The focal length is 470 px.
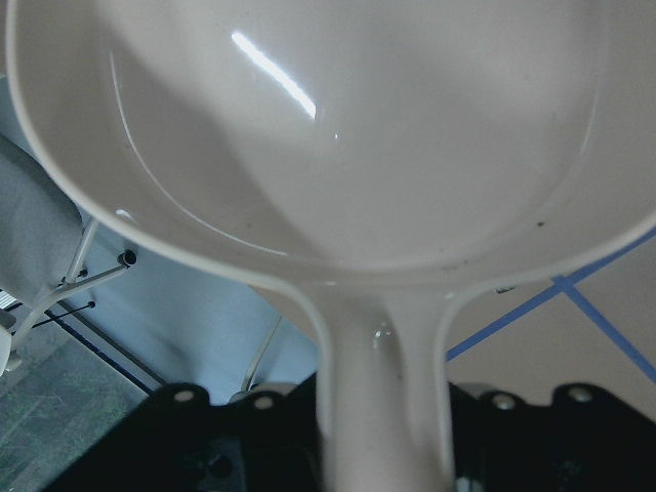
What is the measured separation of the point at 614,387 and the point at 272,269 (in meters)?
0.384

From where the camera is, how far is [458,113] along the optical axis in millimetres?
218

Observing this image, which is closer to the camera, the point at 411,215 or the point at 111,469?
the point at 111,469

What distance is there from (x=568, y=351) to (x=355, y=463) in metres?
0.384

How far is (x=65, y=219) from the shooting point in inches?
43.78

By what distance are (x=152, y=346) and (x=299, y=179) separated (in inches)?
65.09

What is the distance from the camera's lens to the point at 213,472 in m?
0.098

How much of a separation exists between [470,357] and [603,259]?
145 mm

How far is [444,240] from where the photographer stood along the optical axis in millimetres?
205

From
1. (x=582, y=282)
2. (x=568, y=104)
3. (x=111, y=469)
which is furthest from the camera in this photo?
(x=582, y=282)

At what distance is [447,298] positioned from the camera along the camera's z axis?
0.427 feet

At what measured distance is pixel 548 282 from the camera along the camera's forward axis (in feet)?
1.323

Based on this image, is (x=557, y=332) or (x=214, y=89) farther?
(x=557, y=332)

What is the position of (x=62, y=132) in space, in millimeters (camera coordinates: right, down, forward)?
(-99, -41, 173)

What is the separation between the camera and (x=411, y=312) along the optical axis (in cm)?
12.6

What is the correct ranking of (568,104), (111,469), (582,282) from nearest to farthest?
(111,469) → (568,104) → (582,282)

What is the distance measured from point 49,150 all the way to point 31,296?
118.2 cm

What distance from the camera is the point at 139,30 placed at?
0.683 ft

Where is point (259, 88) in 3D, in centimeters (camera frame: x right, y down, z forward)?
(-3.3, -7.2, 21.8)

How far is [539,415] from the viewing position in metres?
0.098

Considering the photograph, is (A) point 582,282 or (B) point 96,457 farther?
(A) point 582,282

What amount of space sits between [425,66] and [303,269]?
0.363 feet

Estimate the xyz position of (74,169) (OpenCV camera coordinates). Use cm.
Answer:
(-9.0, -2.6, 16.4)
